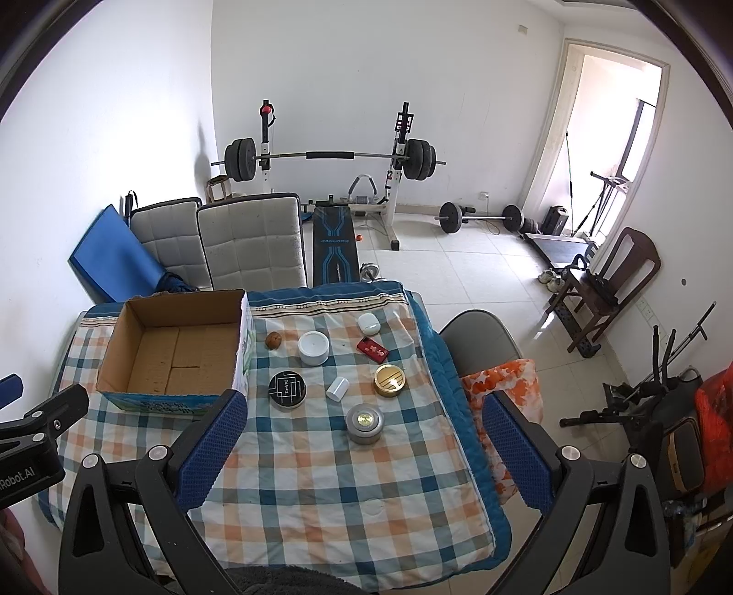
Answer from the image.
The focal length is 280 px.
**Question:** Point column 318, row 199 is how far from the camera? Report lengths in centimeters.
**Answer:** Approx. 225.2 centimeters.

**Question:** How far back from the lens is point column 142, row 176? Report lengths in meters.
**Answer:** Approx. 0.905 meters.

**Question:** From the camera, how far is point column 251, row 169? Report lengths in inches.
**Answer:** Approx. 65.4 inches.

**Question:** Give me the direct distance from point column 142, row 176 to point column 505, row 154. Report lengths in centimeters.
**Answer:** Approx. 283.1 centimeters.

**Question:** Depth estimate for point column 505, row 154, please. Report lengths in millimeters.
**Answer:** Approx. 2145 millimeters.

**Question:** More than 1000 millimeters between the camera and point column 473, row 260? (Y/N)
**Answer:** Y.

